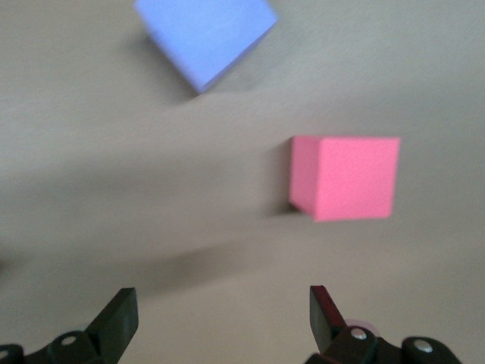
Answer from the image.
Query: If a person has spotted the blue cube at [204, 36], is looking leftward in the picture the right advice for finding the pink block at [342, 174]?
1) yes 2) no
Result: 2)
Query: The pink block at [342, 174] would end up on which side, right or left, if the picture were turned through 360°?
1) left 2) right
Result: 2)
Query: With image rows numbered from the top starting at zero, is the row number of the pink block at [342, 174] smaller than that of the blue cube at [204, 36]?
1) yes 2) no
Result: 2)
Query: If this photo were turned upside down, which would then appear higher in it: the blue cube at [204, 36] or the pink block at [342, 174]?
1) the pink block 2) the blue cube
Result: 1)
